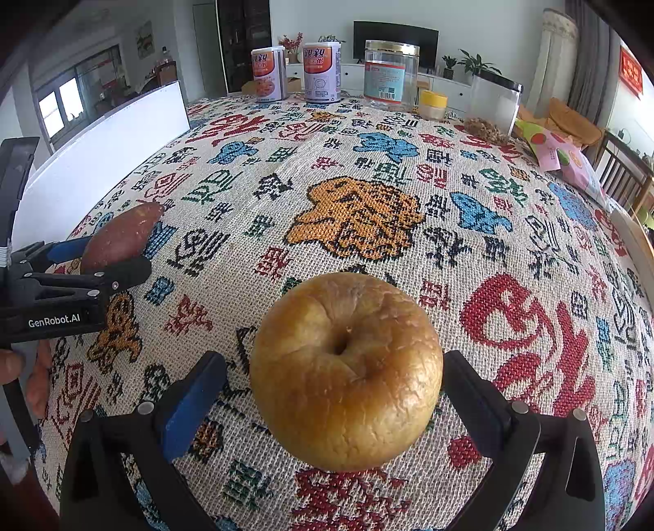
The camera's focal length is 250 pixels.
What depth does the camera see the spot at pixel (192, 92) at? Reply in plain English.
In camera coordinates, the spot at pixel (192, 92) has a depth of 2778 millimeters.
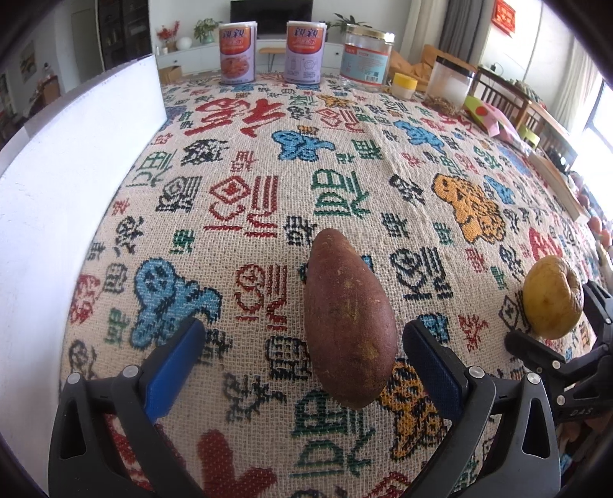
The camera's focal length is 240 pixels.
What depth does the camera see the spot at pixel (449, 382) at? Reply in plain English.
In camera coordinates, the spot at pixel (449, 382) has a depth of 63 millimeters.
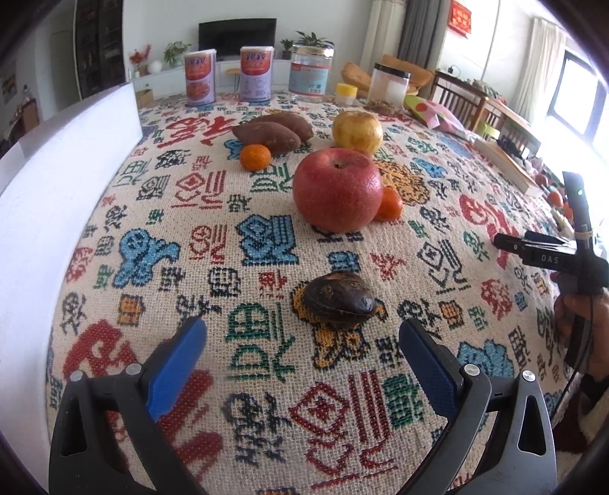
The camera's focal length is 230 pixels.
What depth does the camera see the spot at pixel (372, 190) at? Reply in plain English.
In camera coordinates, the spot at pixel (372, 190) has a depth of 149 millimeters.
